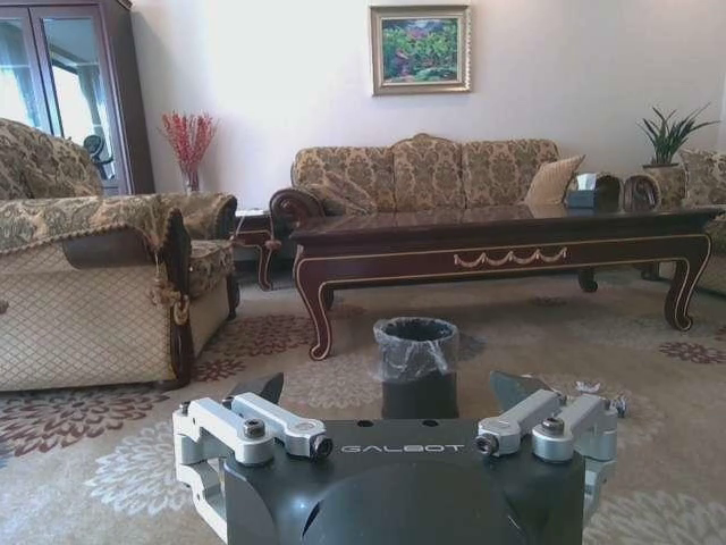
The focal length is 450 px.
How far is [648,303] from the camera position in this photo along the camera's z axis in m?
2.286

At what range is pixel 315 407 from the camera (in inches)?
55.30

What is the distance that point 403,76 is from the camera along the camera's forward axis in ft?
11.719

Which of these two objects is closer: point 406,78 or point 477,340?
point 477,340

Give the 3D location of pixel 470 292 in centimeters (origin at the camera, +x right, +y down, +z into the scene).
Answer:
(63.2, 7.9, 269.8)

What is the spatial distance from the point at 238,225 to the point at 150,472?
1.982 meters

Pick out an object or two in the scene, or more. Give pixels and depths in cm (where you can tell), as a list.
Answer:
- trash (618, 403)
- table (499, 244): 174.3 cm
- bin (415, 366): 119.1 cm

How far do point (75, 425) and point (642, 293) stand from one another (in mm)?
2710

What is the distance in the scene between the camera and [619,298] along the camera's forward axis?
2409mm

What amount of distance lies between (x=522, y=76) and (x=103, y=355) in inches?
141.74

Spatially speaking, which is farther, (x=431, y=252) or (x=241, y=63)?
(x=241, y=63)

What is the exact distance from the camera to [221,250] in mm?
1949

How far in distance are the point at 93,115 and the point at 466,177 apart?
9.018ft

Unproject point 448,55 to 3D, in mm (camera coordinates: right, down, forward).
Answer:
(667, -1790, 3555)

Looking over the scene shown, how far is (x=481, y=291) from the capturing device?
2713 mm

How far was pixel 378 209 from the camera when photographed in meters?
3.373

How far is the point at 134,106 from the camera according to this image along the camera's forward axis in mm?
3299

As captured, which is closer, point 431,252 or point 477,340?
point 431,252
